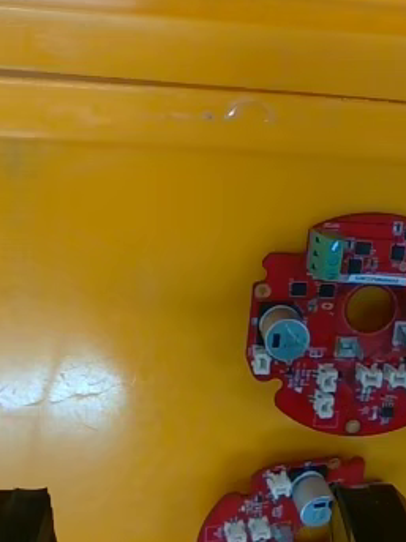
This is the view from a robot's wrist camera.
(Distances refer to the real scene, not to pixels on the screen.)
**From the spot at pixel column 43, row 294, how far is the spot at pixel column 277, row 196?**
Approx. 10 centimetres.

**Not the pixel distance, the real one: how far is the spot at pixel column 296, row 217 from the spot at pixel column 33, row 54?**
Approx. 12 centimetres.

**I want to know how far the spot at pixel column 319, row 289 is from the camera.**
Approx. 24 centimetres.

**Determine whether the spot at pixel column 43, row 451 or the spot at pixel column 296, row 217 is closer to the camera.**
The spot at pixel column 296, row 217.

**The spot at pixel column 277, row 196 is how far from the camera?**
Approx. 23 centimetres.

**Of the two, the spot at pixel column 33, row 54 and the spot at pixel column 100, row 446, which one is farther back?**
The spot at pixel column 100, row 446.

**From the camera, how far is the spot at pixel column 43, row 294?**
Approx. 24 centimetres.

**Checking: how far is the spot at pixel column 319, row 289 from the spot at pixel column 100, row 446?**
Approx. 12 centimetres.

